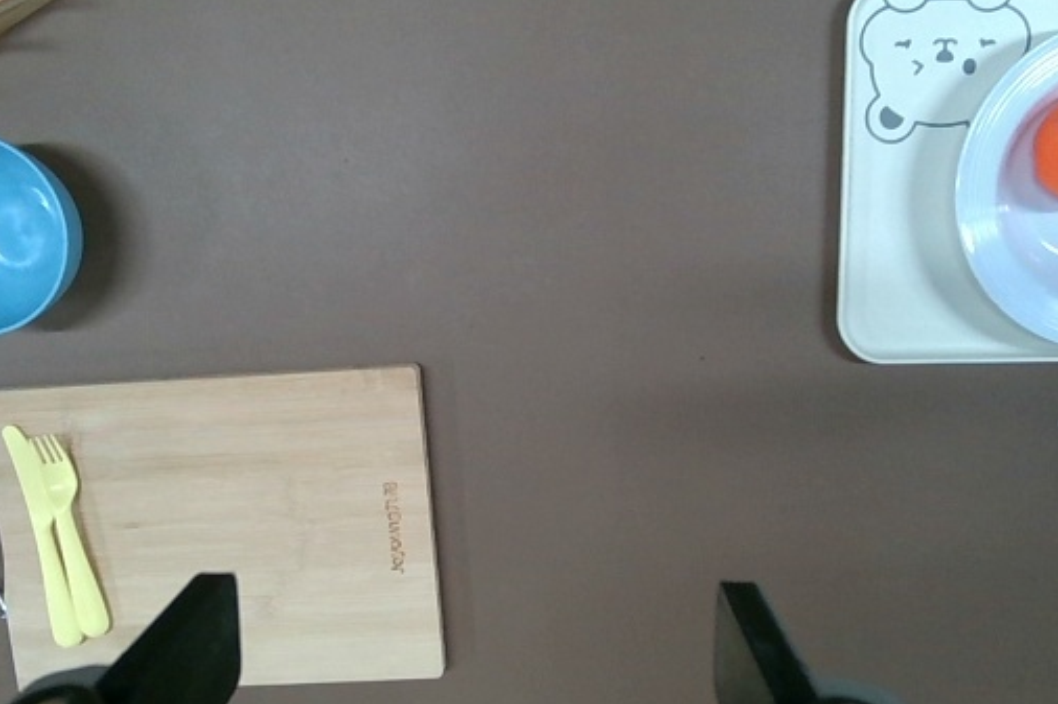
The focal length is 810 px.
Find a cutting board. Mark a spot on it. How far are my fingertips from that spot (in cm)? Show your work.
Where the fingertips would meet: at (478, 626), depth ≈ 16.4 cm
Cutting board: at (279, 479), depth ≈ 58.9 cm
Ahead = object depth − fingertip depth = 58.9 − 16.4 = 42.5 cm
Right of the fingertips ≈ -17.2 cm
Down from the fingertips ≈ 5.4 cm
Straight-line distance = √(ahead² + right² + down²) = √(42.5² + (-17.2)² + 5.4²) = 46.2 cm
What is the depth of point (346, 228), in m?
0.58
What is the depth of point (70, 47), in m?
0.57
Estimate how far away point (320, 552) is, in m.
0.59
